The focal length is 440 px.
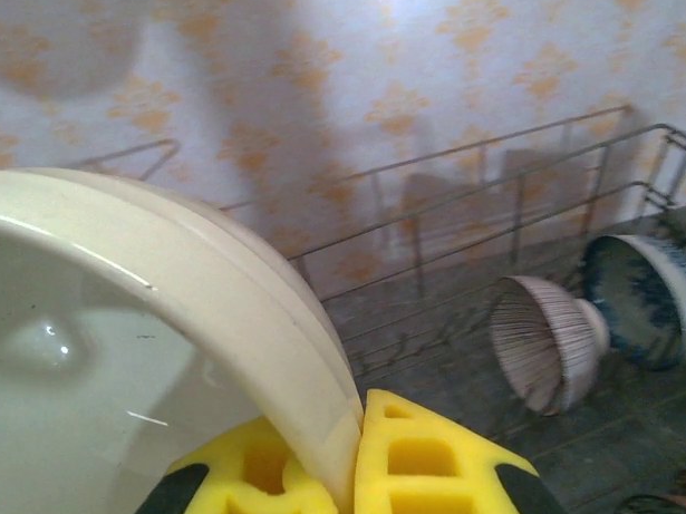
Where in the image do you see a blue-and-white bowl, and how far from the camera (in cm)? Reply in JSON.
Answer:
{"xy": [647, 300], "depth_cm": 38.6}

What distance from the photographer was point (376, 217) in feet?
1.604

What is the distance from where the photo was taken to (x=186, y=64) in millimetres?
350

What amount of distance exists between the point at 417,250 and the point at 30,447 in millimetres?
455

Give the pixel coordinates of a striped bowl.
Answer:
(547, 339)

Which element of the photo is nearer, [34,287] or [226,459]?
[226,459]

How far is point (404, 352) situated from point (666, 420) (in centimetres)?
24.2

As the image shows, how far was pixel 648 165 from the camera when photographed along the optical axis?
49.4 cm

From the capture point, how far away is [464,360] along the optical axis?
456mm

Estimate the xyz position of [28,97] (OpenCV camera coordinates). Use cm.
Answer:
(-25.3, -12.8, 35.0)

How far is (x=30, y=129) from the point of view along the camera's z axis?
367mm

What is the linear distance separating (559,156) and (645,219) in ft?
0.576

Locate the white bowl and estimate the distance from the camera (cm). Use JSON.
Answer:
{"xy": [123, 356], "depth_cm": 11.3}

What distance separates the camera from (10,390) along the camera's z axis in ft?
0.351

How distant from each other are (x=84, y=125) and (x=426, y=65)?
0.300m

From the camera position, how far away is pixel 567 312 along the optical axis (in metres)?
0.306

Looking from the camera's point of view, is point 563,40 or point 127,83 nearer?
point 127,83

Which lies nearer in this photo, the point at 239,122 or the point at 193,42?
the point at 193,42

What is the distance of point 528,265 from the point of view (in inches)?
20.71

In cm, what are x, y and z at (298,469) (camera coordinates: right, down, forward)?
(-0.6, 3.1, 6.3)
